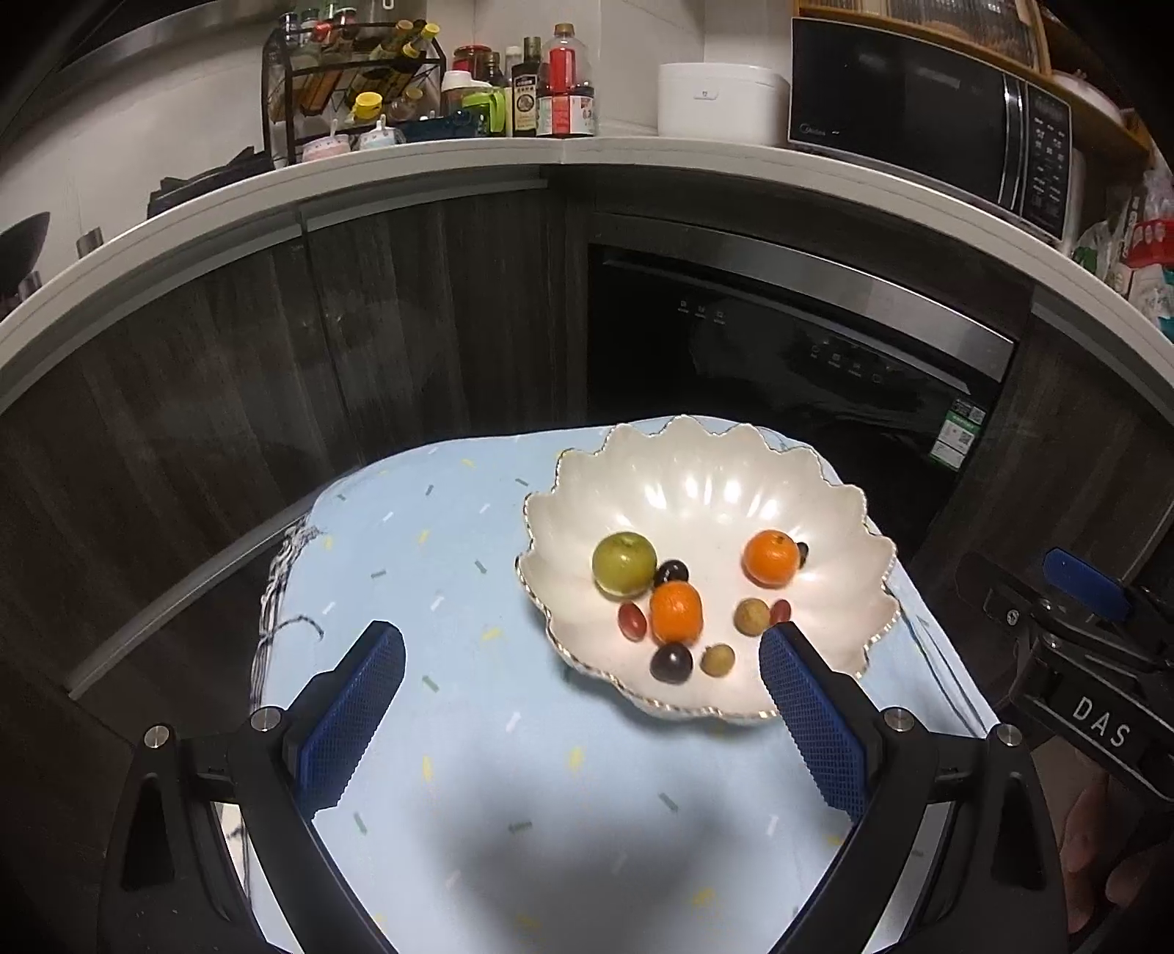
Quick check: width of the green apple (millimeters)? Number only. 47
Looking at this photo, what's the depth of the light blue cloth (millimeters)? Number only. 222
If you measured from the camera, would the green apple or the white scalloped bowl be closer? green apple
